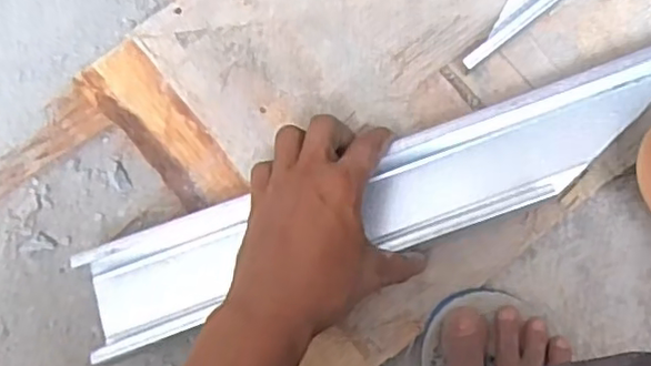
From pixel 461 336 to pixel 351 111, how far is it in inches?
7.11

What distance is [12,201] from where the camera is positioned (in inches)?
21.00

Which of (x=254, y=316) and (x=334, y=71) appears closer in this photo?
(x=254, y=316)

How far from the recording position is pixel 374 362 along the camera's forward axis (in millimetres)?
503

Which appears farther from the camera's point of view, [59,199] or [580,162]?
[59,199]

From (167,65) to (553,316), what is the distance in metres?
0.343

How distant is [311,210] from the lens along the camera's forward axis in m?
0.402

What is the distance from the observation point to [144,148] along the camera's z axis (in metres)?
0.517

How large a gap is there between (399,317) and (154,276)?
17.6cm

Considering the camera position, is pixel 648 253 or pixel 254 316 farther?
pixel 648 253

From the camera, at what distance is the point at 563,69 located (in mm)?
493

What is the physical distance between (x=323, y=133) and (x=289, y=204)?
5.4 cm

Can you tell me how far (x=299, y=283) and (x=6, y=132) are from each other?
28.9cm

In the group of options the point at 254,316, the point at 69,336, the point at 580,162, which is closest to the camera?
the point at 254,316

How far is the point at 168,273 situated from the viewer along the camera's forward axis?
498 millimetres

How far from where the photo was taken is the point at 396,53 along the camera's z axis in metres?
0.499

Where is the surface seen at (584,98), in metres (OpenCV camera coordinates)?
(0.194, -0.063, 0.486)

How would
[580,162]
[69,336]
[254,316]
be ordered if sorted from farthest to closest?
[69,336]
[580,162]
[254,316]

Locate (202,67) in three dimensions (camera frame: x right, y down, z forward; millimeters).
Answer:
(-88, -85, 504)

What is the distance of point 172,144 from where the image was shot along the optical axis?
517mm

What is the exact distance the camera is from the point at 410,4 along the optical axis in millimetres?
500

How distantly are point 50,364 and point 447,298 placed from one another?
29.3 centimetres

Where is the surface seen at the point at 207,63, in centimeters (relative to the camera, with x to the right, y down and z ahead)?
(-8.5, -8.7, 50.4)
